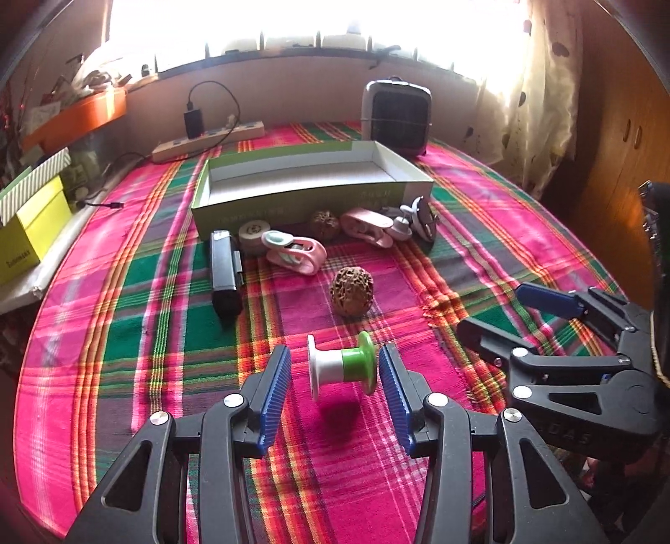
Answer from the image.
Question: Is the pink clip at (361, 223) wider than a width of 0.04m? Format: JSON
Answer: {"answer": false}

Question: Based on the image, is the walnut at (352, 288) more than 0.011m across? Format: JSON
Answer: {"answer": true}

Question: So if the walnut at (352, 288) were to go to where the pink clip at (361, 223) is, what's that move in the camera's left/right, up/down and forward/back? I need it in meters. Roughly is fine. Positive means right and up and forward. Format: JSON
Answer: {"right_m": 0.01, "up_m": 0.05, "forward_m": 0.06}

